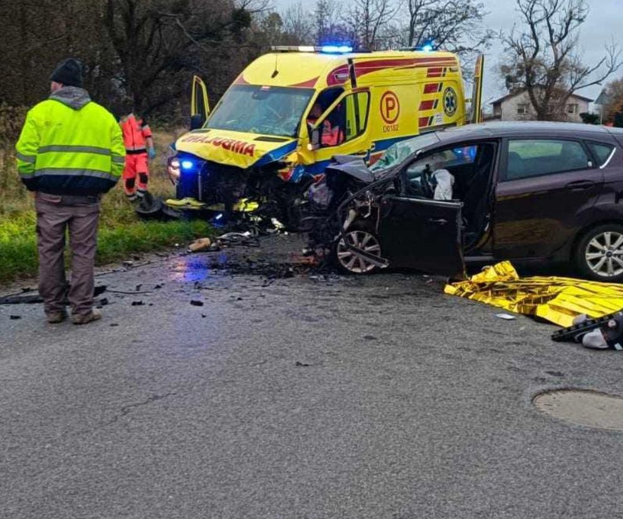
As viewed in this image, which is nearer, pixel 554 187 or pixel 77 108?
pixel 77 108

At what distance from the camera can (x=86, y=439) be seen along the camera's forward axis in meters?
4.02

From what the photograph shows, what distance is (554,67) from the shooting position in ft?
186

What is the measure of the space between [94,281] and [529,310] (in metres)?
4.56

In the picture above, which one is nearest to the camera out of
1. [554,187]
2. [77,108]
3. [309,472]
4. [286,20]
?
[309,472]

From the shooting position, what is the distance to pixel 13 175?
484 inches

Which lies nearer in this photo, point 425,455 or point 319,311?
point 425,455

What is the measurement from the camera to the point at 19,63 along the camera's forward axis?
17.3m

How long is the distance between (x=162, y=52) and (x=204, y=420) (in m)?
29.4

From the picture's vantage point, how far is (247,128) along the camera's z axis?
11.8 metres

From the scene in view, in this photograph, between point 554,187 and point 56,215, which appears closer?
point 56,215

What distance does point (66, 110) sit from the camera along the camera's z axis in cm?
607

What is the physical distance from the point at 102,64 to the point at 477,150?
1959 cm

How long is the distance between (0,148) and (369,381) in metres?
10.2

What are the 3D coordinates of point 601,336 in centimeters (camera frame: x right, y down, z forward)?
(234, 63, 593)

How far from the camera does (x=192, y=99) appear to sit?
13.9m

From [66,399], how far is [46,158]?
2308mm

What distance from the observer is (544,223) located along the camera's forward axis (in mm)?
7941

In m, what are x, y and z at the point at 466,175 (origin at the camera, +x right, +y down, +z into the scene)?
(1.80, -0.98, 8.51)

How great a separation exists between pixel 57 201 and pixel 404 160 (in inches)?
148

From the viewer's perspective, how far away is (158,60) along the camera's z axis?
31344mm

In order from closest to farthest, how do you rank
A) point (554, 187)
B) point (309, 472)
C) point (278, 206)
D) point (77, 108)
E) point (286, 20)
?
point (309, 472)
point (77, 108)
point (554, 187)
point (278, 206)
point (286, 20)

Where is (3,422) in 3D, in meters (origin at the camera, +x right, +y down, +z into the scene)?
(-1.77, 0.94, 4.23)
